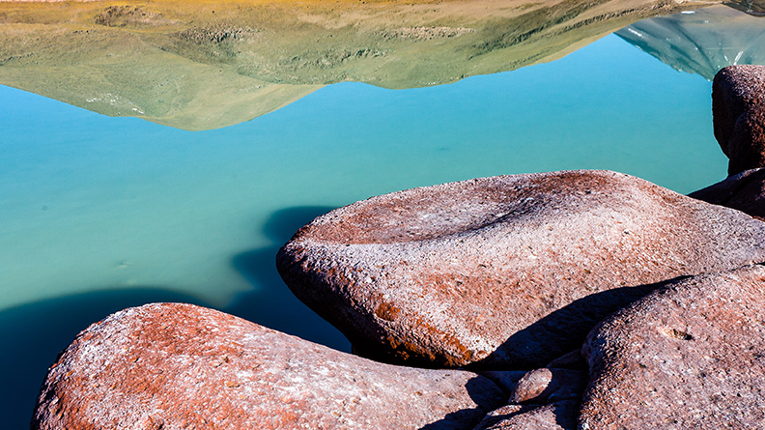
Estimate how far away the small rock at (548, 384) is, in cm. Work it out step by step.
Opposite edges: (515, 386), (584, 388)
True size ≈ 35.7 cm
Size in the image = √((584 - 515)² + (388 - 386)²) = 69 px
Focal length ≈ 670 px
Depth = focal length · true size / size in the image = 670 · 35.7 / 69 = 346.7 cm
